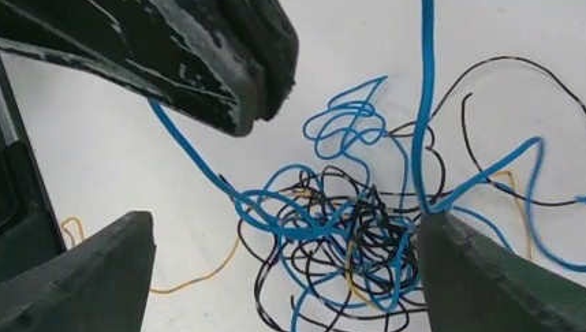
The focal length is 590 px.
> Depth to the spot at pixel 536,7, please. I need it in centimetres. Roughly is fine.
That's 34 cm.
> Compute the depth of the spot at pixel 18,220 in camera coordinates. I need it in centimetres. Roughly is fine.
39 cm or so.
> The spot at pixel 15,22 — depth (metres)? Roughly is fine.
That's 0.09 m.
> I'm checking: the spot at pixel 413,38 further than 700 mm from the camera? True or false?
False
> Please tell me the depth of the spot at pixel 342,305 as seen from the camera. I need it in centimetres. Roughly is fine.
Roughly 31 cm from the viewpoint.
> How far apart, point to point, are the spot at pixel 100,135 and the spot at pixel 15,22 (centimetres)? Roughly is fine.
~32 cm
